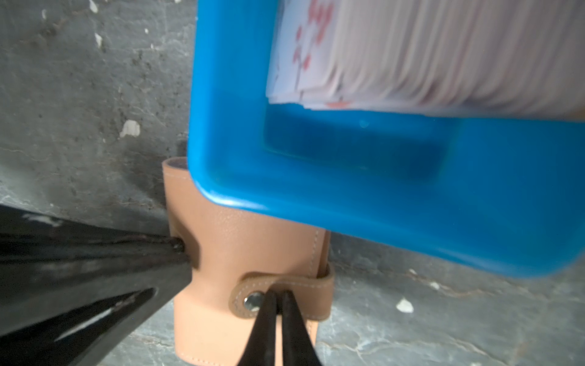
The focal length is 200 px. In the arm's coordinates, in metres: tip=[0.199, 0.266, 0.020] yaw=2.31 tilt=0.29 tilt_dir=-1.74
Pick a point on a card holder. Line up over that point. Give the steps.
Card holder: pixel (250, 252)
Where the gripper would land: (287, 281)
Error right in the image ≈ -0.013 m
Error up in the image ≈ 0.024 m
Image right, in the arm's axes = (cos(yaw), sin(yaw)) = (cos(2.31), sin(2.31)) = (-0.674, 0.739)
Image up, in the arm's axes = (-sin(yaw), cos(yaw)) = (-0.739, -0.674)
Move = error right × image right + error up × image up = -0.013 × (-0.674, 0.739) + 0.024 × (-0.739, -0.674) = (-0.009, -0.026) m
New position = tip + move = (0.199, 0.266) + (-0.009, -0.026) = (0.190, 0.240) m
Length of the move = √((-0.009)² + (-0.026)²) = 0.028 m
Lined up before the move (within 0.02 m)? 0.028 ≥ 0.02, so no
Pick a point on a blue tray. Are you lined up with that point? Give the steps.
Blue tray: pixel (364, 165)
Where the gripper would land: (287, 281)
Error right in the image ≈ 0.032 m
Error up in the image ≈ 0.059 m
Image right, in the arm's axes = (cos(yaw), sin(yaw)) = (cos(2.31), sin(2.31)) = (-0.674, 0.739)
Image up, in the arm's axes = (-sin(yaw), cos(yaw)) = (-0.739, -0.674)
Move = error right × image right + error up × image up = 0.032 × (-0.674, 0.739) + 0.059 × (-0.739, -0.674) = (-0.065, -0.016) m
New position = tip + move = (0.199, 0.266) + (-0.065, -0.016) = (0.134, 0.250) m
Length of the move = √((-0.065)² + (-0.016)²) = 0.067 m
Lined up (within 0.02 m)? 0.067 ≥ 0.02, so no
